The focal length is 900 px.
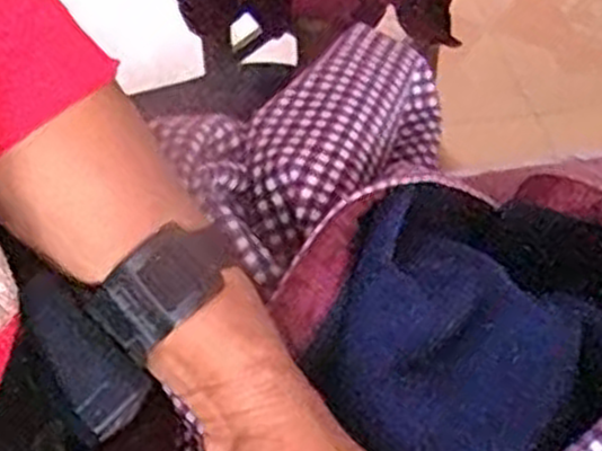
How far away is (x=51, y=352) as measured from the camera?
366 millimetres

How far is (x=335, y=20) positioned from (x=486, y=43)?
25.48 inches

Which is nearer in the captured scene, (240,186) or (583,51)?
(240,186)

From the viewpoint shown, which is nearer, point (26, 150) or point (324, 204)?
point (26, 150)

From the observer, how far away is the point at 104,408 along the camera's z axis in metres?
0.365

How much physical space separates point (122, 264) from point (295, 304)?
9.4 centimetres

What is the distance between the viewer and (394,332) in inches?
16.57

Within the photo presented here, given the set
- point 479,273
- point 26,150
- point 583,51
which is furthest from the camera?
point 583,51

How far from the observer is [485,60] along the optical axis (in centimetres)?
169.0

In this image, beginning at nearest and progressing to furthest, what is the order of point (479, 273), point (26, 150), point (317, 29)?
point (26, 150) → point (479, 273) → point (317, 29)

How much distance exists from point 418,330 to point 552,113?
4.092ft

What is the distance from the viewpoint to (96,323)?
14.73 inches

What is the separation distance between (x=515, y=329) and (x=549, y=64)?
1378 mm

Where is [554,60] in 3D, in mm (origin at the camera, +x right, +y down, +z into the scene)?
(484, -318, 1734)

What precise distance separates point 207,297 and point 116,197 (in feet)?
0.184

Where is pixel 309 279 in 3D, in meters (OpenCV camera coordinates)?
(0.004, 0.025, 0.435)

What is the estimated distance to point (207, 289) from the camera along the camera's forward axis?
1.235ft

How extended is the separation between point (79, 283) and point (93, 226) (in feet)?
0.096

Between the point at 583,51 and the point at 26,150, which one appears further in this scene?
the point at 583,51

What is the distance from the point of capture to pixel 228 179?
488mm

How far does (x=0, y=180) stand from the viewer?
1.227ft

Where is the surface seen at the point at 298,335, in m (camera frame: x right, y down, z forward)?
(-0.002, 0.050, 0.423)

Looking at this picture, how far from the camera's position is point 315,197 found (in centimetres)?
46.7
